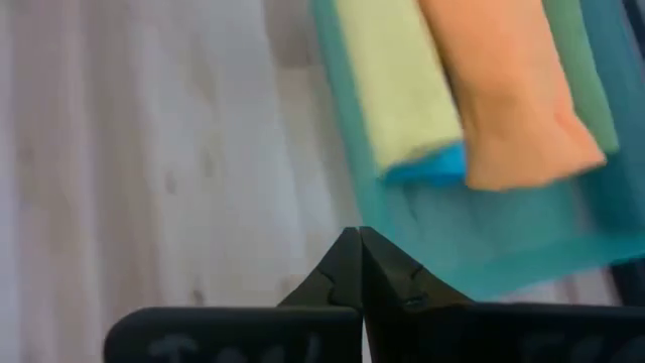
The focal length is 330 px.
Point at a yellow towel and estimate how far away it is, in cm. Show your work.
Location: (413, 126)
Edge pixels: (357, 87), (439, 61)
Size in the image = √((439 − 357)² + (87 − 61)²) = 86 px
Actual size ≈ 4.9 cm
Depth = focal length × actual size ÷ size in the image = 330 × 4.9 ÷ 86 = 18.8 cm
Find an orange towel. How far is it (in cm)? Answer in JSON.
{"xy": [531, 146], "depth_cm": 20.7}
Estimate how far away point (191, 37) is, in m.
0.243
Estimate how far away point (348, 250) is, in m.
0.085
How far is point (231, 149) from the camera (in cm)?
23.2
